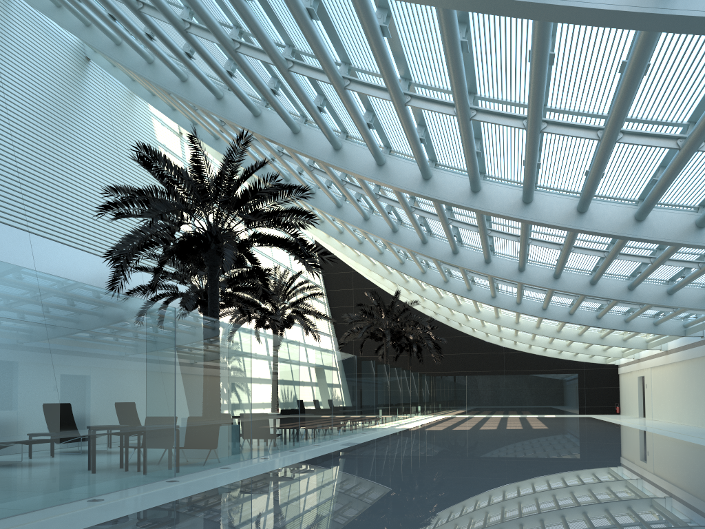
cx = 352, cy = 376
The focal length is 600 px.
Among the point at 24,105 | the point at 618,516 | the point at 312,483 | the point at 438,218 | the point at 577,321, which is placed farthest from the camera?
the point at 577,321

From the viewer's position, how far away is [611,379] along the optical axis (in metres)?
39.1

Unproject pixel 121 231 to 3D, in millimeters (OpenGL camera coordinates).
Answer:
(-7768, 4879, -20185)

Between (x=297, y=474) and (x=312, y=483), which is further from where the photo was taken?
(x=297, y=474)

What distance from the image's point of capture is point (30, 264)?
51.5 feet

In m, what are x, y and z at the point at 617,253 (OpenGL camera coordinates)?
(5.59, 2.59, -12.63)

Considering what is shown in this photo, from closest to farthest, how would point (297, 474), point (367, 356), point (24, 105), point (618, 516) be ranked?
point (618, 516), point (297, 474), point (24, 105), point (367, 356)

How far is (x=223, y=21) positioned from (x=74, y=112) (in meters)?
12.5

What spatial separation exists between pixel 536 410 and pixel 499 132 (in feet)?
105

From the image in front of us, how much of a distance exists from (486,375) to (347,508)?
3427cm

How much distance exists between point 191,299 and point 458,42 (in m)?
13.9

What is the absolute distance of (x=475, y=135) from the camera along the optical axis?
9538 mm

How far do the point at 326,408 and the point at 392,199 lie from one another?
596 cm

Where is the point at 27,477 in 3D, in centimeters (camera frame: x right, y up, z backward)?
(-350, -109, -647)

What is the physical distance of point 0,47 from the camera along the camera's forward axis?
16565mm

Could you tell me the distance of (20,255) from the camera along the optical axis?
608 inches

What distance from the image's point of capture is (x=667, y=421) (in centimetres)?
2722

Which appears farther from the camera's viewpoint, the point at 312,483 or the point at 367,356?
the point at 367,356

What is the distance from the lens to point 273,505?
23.1 feet

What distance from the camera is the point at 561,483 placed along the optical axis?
28.3ft

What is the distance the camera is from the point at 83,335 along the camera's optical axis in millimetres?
7358

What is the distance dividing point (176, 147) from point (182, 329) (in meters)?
19.3

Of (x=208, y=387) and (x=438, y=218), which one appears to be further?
(x=438, y=218)
